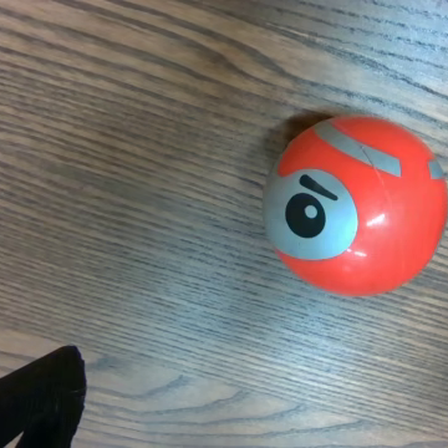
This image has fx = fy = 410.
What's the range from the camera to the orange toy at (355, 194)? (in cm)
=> 10.7 centimetres
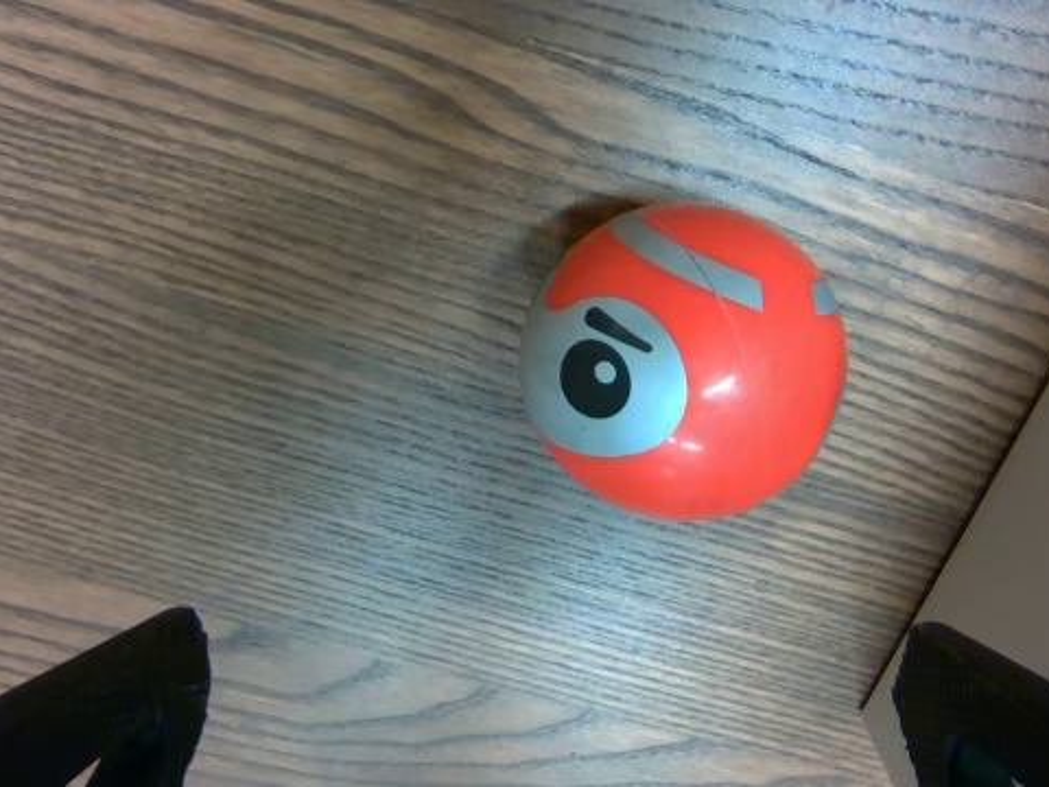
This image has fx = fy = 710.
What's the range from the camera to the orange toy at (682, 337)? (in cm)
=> 10.7 centimetres
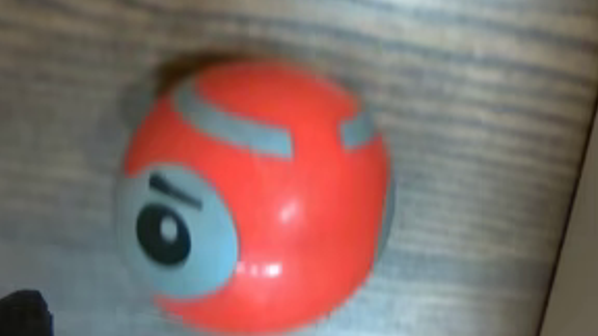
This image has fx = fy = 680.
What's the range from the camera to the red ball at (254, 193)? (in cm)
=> 12.1 centimetres
